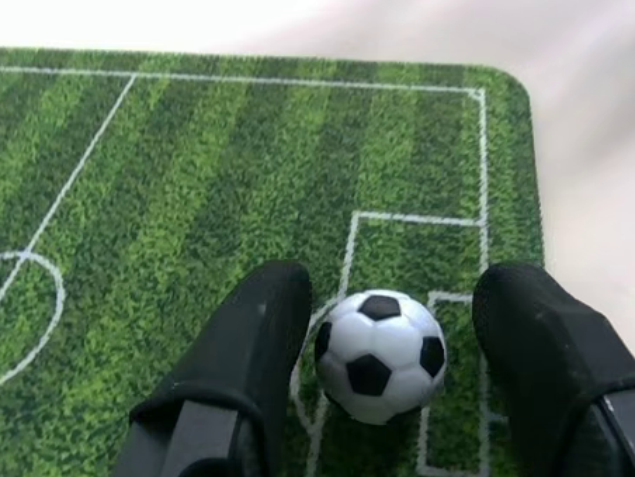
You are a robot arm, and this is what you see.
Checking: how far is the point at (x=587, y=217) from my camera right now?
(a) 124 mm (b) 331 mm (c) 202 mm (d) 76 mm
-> (a) 124 mm
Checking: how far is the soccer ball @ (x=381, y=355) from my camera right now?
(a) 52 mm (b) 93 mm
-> (b) 93 mm
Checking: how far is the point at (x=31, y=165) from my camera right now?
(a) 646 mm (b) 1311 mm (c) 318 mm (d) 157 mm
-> (d) 157 mm
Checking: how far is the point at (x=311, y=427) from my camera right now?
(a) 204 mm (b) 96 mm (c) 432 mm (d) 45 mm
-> (b) 96 mm
